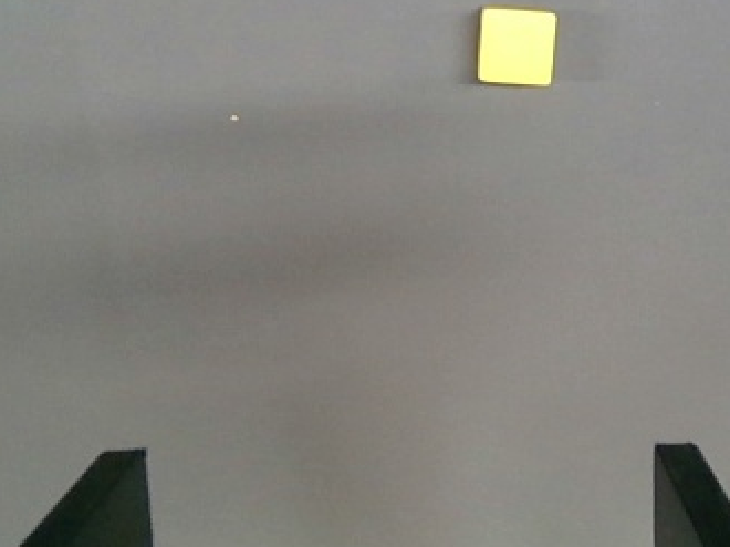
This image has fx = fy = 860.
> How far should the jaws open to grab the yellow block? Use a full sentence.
A gripper closing on the yellow block needs an opening of about 49 mm.
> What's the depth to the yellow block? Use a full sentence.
In camera coordinates, the yellow block has a depth of 574 mm.
